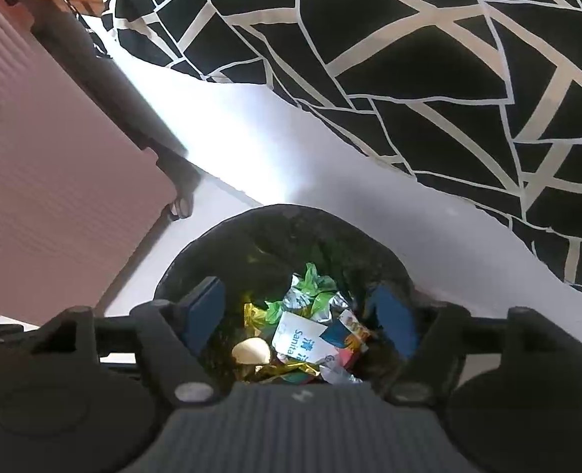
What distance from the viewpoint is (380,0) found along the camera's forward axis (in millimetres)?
167

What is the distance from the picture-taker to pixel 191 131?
2.252ft

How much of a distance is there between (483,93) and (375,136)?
0.340 feet

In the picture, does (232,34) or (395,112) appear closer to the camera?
(395,112)

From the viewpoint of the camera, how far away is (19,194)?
0.529m

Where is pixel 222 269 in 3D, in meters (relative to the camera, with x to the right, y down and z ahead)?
(-0.094, 0.046, 0.502)

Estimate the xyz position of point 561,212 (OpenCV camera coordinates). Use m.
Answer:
(0.163, -0.010, 0.180)

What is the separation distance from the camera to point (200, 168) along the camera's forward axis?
37.23 inches

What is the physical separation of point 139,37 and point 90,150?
1.396ft

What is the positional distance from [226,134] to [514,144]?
0.479 meters

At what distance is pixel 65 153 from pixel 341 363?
22.95 inches

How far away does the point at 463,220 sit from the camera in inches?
14.18

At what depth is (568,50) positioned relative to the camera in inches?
5.15

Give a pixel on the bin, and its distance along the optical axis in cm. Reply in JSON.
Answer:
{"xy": [218, 241], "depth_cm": 46.0}

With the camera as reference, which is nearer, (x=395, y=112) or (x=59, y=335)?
(x=59, y=335)

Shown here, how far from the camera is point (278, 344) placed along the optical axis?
0.501 m

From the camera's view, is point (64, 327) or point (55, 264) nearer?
point (64, 327)

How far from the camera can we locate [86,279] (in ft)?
2.518
